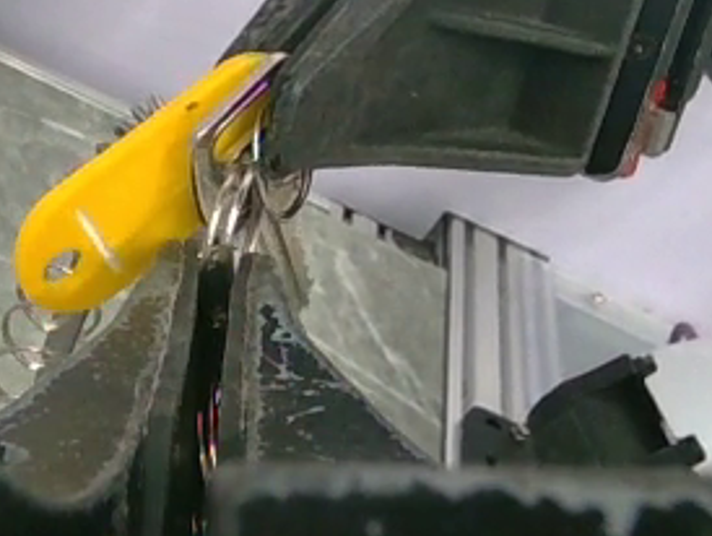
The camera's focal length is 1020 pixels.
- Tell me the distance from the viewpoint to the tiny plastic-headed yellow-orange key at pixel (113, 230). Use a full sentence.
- The range from the camera to the tiny plastic-headed yellow-orange key at pixel (113, 230) is 12.9 cm.
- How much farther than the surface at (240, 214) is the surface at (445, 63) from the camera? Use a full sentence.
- The front-to-back separation from the surface at (240, 214) back to the surface at (445, 63) is 2.6 cm.
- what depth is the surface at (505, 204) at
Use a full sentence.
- The surface at (505, 204) has a depth from the camera of 81.3 cm.
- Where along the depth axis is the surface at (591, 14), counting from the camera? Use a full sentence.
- The camera sees the surface at (591, 14) at a depth of 18.7 cm.
